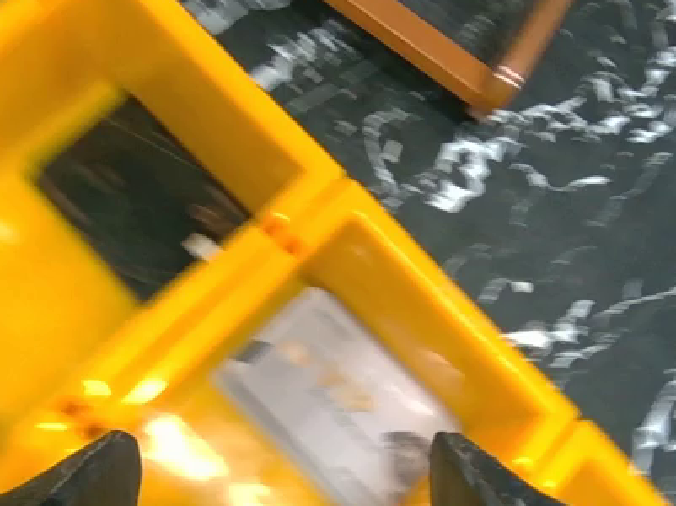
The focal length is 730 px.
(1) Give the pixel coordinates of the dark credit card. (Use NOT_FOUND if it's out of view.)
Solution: (x=142, y=203)
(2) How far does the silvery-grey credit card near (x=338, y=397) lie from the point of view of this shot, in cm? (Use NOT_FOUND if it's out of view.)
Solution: 31
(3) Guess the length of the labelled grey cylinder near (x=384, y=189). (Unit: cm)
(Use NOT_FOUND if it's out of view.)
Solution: NOT_FOUND
